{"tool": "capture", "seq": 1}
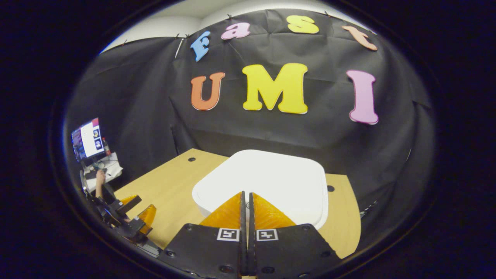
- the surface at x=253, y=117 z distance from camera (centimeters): 69.7
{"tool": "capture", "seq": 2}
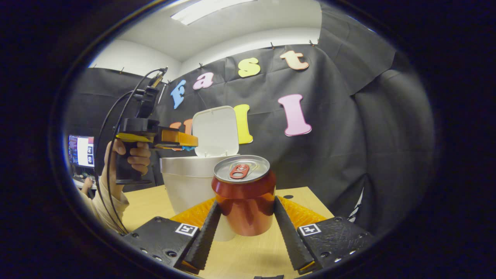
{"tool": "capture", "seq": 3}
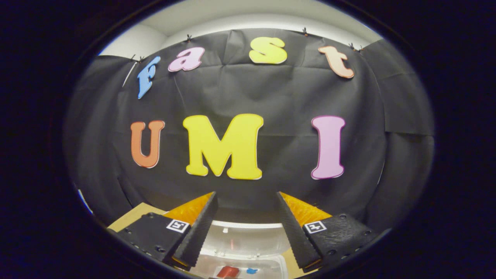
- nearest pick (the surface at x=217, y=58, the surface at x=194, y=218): surface at x=194, y=218
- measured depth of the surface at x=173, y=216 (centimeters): 7.8
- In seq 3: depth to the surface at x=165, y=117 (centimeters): 50.2
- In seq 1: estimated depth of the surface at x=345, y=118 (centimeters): 45.3
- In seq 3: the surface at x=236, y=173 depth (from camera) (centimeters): 50.8
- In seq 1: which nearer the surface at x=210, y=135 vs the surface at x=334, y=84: surface at x=334, y=84
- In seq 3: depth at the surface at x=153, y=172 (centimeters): 51.8
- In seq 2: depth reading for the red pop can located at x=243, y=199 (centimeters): 9.4
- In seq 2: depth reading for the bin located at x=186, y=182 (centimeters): 23.6
